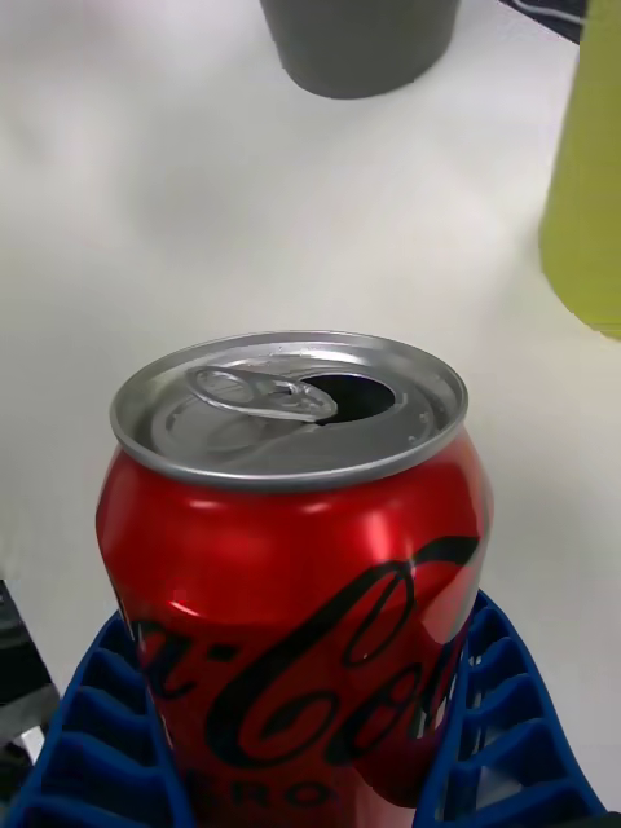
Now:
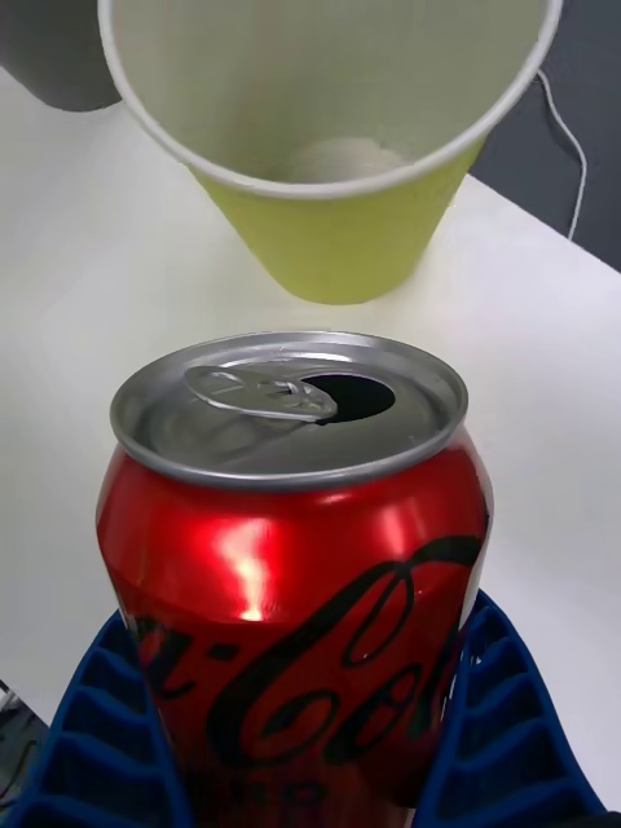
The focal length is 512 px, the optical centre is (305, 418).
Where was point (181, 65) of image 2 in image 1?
out of view
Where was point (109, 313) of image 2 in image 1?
[331, 310]
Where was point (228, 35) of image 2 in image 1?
out of view
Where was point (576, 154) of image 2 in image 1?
out of view
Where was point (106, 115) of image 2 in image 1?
[365, 101]
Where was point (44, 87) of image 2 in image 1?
[314, 56]
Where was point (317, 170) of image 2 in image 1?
out of view
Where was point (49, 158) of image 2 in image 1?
[290, 137]
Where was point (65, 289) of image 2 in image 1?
[281, 274]
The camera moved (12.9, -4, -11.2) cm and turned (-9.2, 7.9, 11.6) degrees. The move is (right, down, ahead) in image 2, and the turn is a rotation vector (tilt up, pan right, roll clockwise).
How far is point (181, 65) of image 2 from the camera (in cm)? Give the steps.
Same point in image 1: out of view, so can't triangulate
Depth ≈ 29.2 cm
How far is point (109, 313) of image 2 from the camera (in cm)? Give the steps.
Same point in image 1: (331, 310)
Lens distortion: small
Corrected for the turn = (331, 310) rotated by (9.2, -7.9, -11.6) degrees = (228, 224)
Disparity in x = 228 - 109 = 119 px
Pixels from centre = 228 - 305 = -77 px
Depth = (focal length * move right - pixels from centre * move ahead) / disparity = (512 * 12.9 - (-77) * (-11.2)) / 119 = (6604.8 - 862.4) / 119 = 5742.4 / 119 = 48.3 cm
